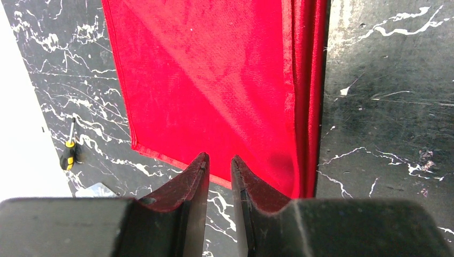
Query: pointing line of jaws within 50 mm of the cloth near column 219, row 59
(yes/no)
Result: Yes
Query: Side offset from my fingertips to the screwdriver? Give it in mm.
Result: I'd say 308 mm left.
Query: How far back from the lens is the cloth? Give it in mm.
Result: The camera is 186 mm from the cloth.
